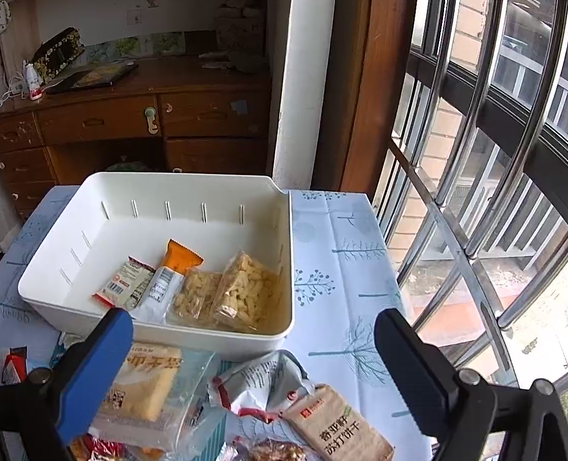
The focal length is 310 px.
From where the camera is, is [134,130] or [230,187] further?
[134,130]

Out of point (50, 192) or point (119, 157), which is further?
point (119, 157)

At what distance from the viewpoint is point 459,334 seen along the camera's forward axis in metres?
1.100

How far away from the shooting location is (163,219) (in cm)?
47.0

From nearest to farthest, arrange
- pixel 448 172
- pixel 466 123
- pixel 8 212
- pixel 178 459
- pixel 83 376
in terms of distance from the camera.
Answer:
pixel 83 376, pixel 178 459, pixel 466 123, pixel 448 172, pixel 8 212

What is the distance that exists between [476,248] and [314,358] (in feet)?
0.856

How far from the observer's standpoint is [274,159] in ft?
2.354

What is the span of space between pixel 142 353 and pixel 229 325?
0.315 feet

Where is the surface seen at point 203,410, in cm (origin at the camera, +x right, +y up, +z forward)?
(-7.2, -17.0, 24.9)

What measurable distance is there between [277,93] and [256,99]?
0.736 ft

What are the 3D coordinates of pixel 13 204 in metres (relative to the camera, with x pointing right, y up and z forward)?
(-1.298, 0.117, 1.070)

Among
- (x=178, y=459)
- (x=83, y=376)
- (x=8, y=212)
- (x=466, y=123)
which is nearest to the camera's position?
(x=83, y=376)

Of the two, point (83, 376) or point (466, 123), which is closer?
point (83, 376)

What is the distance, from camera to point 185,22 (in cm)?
106.2

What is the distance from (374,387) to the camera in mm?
309

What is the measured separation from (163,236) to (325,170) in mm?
493

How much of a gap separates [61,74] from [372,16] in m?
1.311

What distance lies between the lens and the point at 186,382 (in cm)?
24.0

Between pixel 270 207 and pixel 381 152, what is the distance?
0.354 metres

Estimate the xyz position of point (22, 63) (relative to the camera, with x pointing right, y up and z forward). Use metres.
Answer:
(-1.173, 0.768, 0.867)

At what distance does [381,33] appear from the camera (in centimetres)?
48.6

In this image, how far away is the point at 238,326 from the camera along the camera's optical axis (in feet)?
1.031

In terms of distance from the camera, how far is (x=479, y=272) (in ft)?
1.169
